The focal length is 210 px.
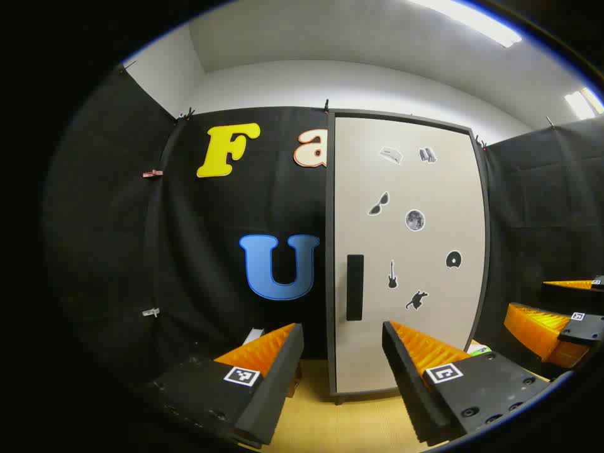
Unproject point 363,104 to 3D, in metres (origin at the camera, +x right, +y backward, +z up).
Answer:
(0.299, -0.880, 0.765)

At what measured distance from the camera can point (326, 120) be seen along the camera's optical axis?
87.7 cm

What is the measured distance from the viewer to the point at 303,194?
2.743 feet

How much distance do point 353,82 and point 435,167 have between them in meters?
1.009

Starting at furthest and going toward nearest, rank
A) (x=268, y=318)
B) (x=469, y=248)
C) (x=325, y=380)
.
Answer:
(x=268, y=318)
(x=325, y=380)
(x=469, y=248)

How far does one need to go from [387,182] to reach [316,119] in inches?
28.29

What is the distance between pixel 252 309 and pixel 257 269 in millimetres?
201

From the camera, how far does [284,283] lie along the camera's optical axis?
0.799m

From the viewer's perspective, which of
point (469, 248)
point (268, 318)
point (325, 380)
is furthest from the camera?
point (268, 318)

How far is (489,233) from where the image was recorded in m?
0.322

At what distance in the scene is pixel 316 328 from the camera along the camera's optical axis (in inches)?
30.74

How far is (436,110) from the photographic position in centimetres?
83.2

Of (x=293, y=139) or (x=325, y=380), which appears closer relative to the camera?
(x=325, y=380)

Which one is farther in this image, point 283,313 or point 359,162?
point 283,313

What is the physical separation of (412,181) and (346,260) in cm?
23.1

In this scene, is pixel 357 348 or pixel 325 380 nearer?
pixel 357 348

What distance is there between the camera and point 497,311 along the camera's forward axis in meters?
0.609

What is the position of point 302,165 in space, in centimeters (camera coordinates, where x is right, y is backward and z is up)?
(-0.3, -84.5, 30.0)

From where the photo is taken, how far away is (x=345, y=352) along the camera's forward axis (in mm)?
360

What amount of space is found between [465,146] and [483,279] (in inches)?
15.04

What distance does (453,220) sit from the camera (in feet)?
1.120

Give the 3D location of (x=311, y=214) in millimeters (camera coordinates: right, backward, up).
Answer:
(40, -830, 55)

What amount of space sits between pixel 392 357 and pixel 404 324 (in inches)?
12.73
